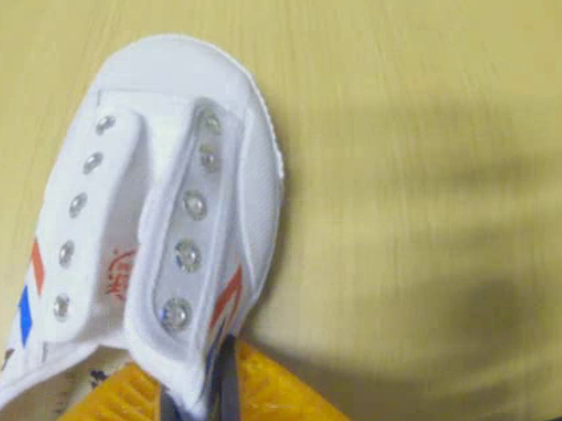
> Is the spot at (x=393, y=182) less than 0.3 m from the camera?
yes
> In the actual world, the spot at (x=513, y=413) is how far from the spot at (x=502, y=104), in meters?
~0.184 m
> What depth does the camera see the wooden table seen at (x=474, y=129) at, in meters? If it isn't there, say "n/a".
~0.213 m
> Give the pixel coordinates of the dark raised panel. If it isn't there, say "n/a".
n/a
